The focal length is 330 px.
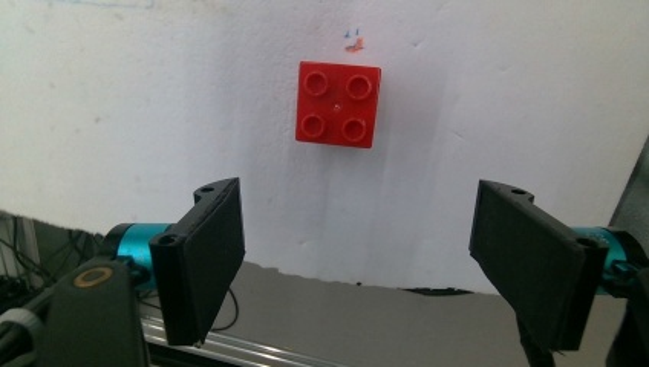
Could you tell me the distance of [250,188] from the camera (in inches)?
7.26

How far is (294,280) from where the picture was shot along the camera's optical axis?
221 mm

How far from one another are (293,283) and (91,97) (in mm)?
163

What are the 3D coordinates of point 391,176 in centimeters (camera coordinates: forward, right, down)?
(17.3, 3.4, -0.4)

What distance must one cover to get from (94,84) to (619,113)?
10.32 inches

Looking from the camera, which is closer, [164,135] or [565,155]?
[565,155]

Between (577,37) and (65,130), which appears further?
(65,130)

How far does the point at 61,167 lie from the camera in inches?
7.72

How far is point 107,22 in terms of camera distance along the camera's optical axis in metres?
0.167

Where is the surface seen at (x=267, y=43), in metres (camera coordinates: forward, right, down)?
(0.160, -0.028, -0.068)

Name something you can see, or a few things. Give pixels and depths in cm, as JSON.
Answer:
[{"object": "brick", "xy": [337, 106], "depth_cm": 12.9}]

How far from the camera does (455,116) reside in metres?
0.160

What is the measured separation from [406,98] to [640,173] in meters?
0.122

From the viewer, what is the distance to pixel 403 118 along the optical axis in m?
0.163

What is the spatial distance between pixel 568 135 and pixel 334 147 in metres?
0.112

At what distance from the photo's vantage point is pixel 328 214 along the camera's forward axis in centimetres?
18.4

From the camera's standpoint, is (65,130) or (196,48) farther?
(65,130)

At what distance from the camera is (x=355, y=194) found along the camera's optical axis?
0.585 ft
